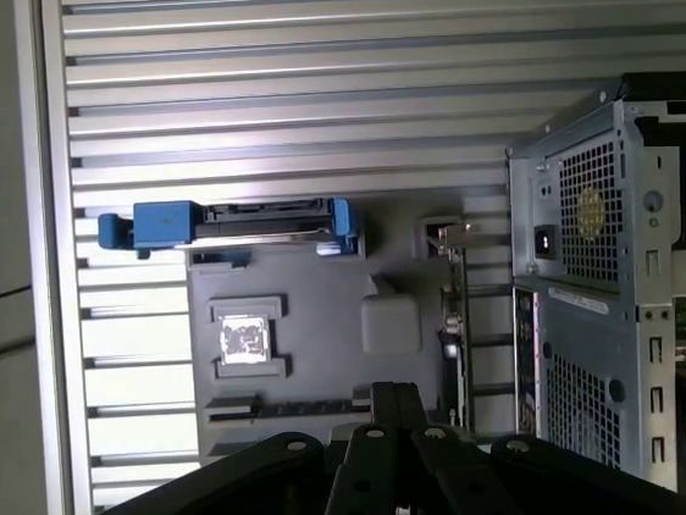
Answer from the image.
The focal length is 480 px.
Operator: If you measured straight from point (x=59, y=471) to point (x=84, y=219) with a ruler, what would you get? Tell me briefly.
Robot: Roughly 20.3 centimeters in a straight line.
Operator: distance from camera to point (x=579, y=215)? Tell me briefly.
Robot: Depth: 28.3 centimeters.
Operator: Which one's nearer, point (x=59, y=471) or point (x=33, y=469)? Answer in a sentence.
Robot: I'd say point (x=59, y=471).
